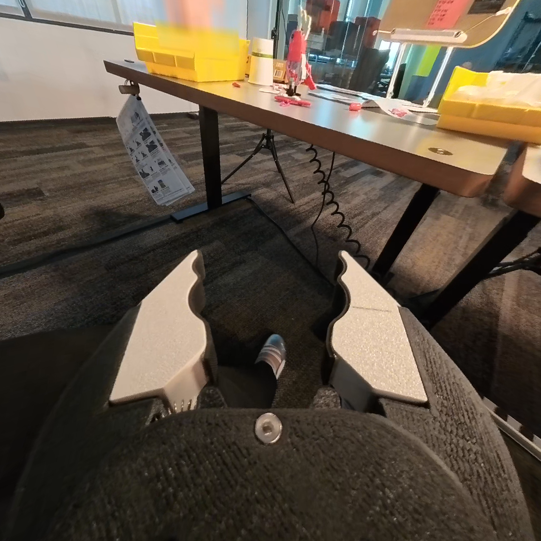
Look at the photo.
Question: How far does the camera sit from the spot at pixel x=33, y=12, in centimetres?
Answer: Maybe 194.1 centimetres.

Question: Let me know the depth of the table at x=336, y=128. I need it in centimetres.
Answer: 39.2 centimetres, roughly.

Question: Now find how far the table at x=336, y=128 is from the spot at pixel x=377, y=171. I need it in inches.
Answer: 90.5 inches or so.

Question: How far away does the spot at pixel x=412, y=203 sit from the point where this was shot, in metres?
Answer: Somewhere near 0.652 metres.

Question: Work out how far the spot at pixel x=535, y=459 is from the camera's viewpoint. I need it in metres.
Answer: I'd estimate 0.640 metres.

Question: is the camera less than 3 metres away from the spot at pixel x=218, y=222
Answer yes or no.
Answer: yes

